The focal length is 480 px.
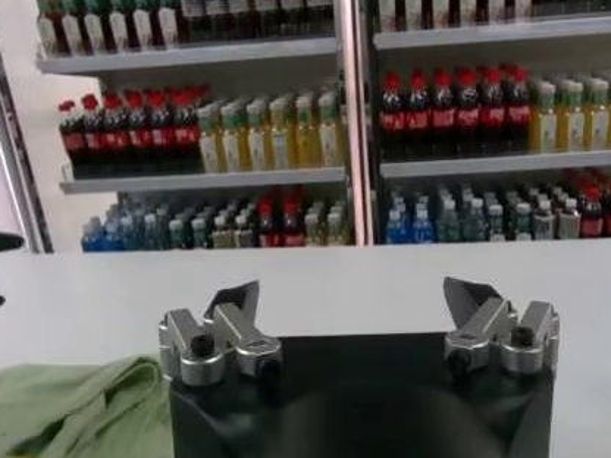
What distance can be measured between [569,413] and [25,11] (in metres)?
2.52

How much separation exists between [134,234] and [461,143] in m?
1.04

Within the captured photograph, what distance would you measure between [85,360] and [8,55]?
2269mm

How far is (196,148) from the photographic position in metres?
1.49

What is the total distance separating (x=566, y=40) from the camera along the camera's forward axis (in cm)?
146.6

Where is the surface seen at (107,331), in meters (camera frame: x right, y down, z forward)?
(-0.183, 0.095, 0.477)

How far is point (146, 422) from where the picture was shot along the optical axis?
1.128ft

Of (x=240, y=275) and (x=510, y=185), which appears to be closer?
(x=240, y=275)

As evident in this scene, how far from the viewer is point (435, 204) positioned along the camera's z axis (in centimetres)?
148.7

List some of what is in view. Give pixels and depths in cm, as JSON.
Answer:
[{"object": "shirt", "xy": [35, 414], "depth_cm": 37.3}]

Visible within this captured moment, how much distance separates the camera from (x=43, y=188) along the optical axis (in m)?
2.37

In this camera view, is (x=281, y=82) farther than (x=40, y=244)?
No

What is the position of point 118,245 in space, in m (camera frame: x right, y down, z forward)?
(-0.585, 0.052, 1.602)

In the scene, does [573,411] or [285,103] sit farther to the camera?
[285,103]

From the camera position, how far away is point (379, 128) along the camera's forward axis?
1376mm

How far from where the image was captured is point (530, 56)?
1494 mm

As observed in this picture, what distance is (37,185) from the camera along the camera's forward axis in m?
2.37

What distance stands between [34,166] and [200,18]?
1.36 m
